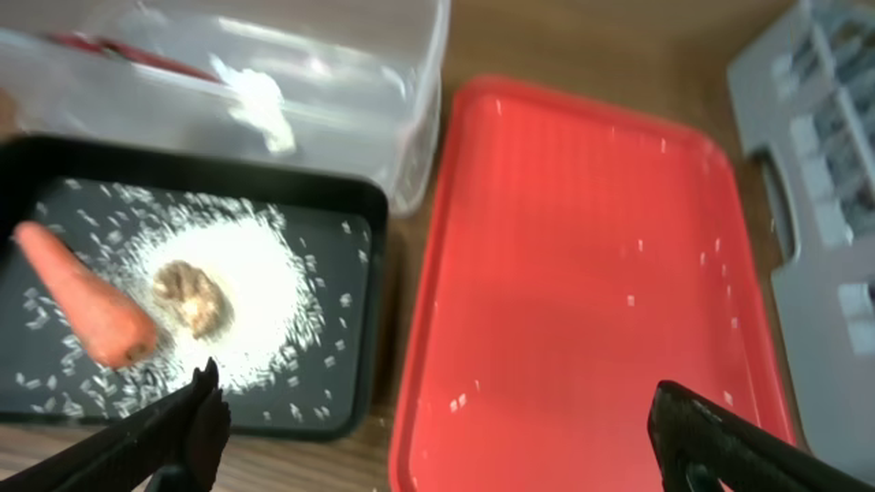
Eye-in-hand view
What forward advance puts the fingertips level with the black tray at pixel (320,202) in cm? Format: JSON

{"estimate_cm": 26}

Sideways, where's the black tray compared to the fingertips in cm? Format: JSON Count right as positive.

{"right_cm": -9}

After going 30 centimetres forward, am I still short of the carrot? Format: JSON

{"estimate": false}

